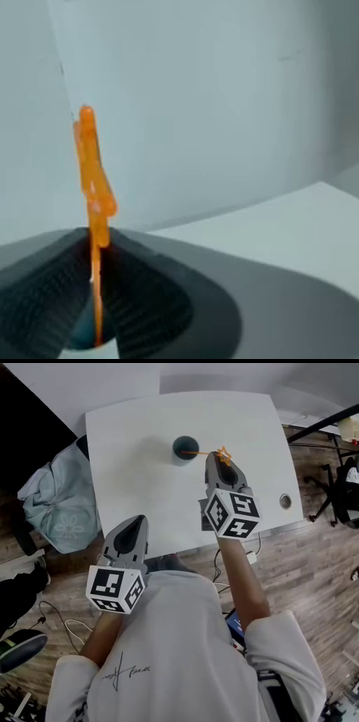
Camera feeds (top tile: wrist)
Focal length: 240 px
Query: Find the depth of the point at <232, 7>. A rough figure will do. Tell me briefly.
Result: The range from the camera to the point at <232, 7> is 22 in.
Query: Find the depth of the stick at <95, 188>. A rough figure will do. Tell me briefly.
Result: The range from the camera to the stick at <95, 188> is 4 in.
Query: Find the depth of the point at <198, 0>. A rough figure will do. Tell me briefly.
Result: The range from the camera to the point at <198, 0> is 21 in.
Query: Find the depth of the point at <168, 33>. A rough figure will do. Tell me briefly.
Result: The range from the camera to the point at <168, 33> is 22 in.
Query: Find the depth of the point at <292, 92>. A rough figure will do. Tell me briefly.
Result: The range from the camera to the point at <292, 92> is 27 in.
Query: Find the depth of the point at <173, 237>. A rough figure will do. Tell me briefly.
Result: The range from the camera to the point at <173, 237> is 19 in.
